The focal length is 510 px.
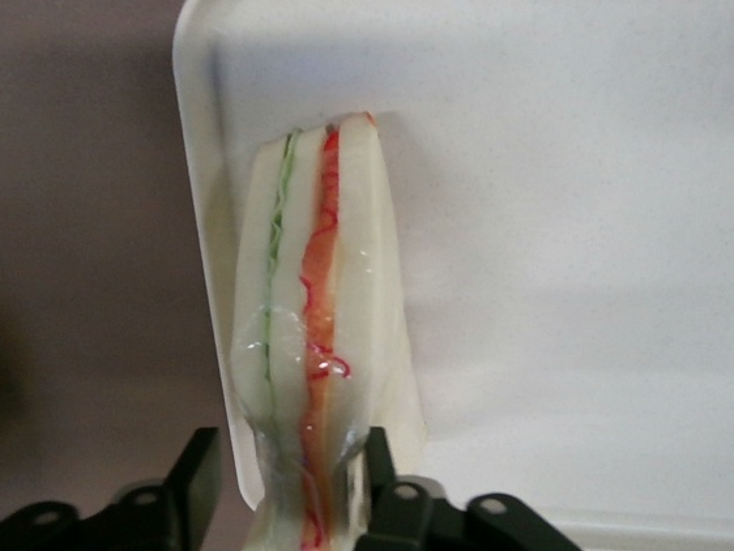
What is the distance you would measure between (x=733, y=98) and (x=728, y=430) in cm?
15.4

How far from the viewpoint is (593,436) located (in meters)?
0.247

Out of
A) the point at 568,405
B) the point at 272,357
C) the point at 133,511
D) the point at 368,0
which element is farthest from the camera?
the point at 568,405

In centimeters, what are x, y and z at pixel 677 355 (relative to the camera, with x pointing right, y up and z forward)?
(13.6, -3.5, 22.4)

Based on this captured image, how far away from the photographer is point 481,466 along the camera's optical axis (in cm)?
26.0

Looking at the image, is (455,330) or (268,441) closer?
(268,441)

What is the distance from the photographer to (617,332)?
0.220 meters

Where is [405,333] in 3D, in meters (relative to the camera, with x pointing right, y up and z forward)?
(0.017, -0.025, 0.221)

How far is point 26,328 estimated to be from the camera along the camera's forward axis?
9.58 inches

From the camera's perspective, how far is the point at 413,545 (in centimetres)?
9.0

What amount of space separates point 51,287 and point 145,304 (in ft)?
0.148

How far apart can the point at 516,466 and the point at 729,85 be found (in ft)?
0.617

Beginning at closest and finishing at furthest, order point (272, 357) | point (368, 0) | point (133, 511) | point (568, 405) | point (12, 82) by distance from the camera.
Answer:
point (133, 511) → point (272, 357) → point (368, 0) → point (12, 82) → point (568, 405)

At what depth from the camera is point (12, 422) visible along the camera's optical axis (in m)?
0.272

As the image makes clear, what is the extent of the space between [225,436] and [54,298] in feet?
0.359

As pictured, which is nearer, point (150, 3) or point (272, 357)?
point (272, 357)

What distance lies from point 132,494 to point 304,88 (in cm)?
14.1

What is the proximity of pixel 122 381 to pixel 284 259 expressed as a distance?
0.162 meters

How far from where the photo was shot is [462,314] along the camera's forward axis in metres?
0.221

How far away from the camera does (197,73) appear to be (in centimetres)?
18.1

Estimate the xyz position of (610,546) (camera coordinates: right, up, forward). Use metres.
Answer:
(0.131, -0.146, 0.271)

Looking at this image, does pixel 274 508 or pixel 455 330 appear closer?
pixel 274 508

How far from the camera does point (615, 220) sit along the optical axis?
7.80 inches
